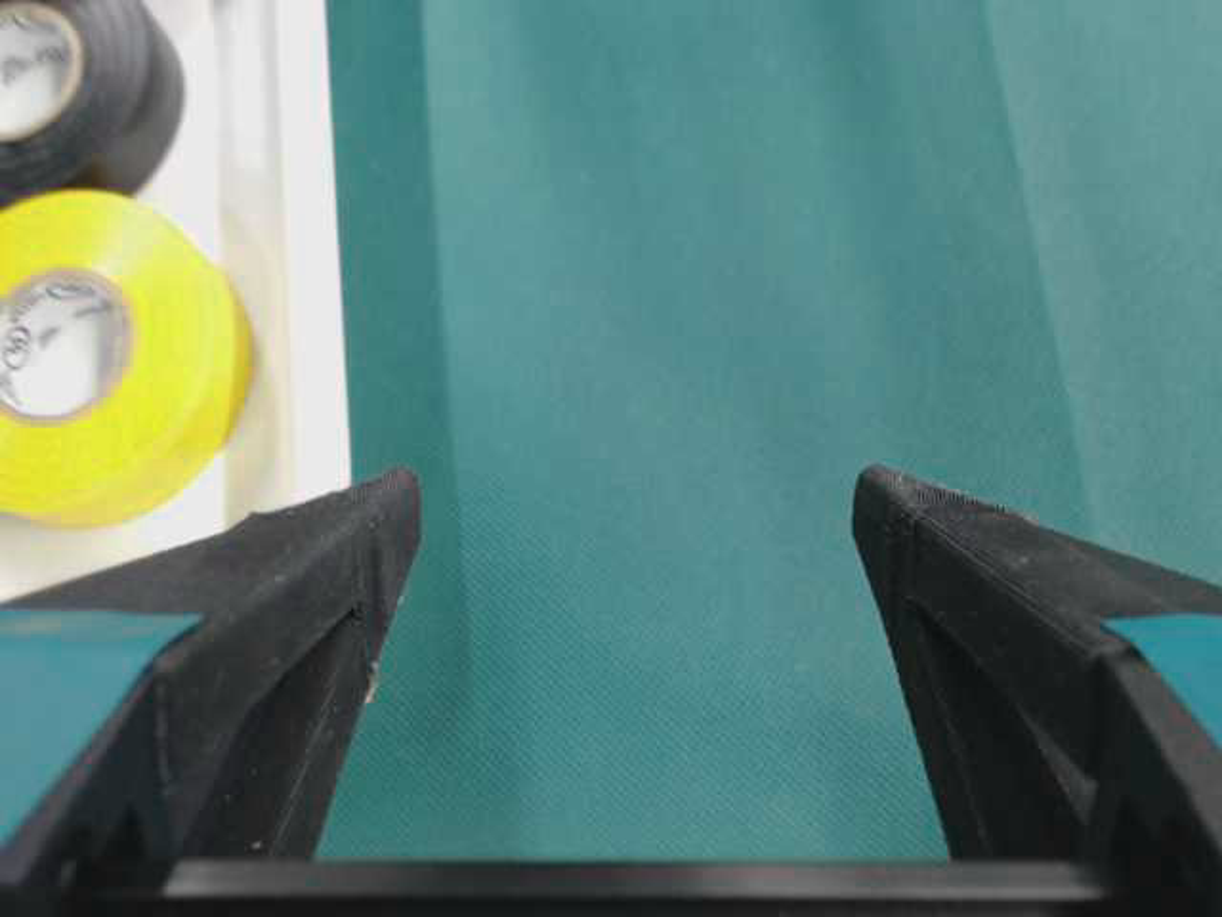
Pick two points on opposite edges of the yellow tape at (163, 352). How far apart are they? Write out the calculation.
True span ~ 7.3 cm
Edge pixels: (125, 199), (125, 518)
Span in the image = 518 - 199 = 319 px
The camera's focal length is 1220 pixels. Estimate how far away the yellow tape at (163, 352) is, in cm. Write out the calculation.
Distance = focal length * true span / span in the image = 1220 * 7.3 / 319 = 27.9 cm
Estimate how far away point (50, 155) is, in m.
0.282
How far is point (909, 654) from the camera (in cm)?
14.2
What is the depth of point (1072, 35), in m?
0.288
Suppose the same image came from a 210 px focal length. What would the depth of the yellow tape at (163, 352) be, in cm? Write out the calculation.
Distance = focal length * true span / span in the image = 210 * 7.3 / 319 = 4.8 cm
